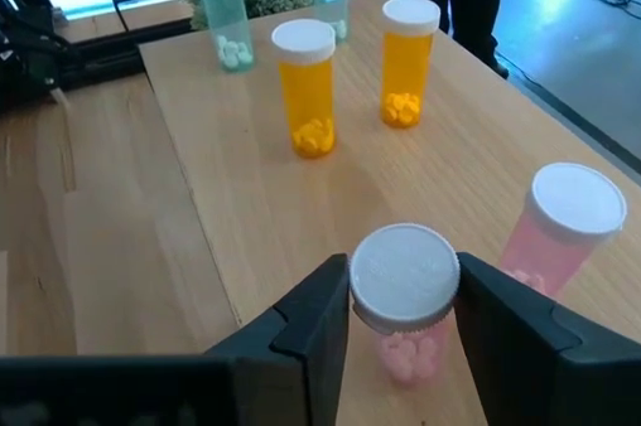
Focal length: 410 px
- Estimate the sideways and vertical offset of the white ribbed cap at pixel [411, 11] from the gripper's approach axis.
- Right: 0.4 inches; up: 2.8 inches.
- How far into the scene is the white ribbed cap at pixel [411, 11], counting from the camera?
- 7.2 inches.
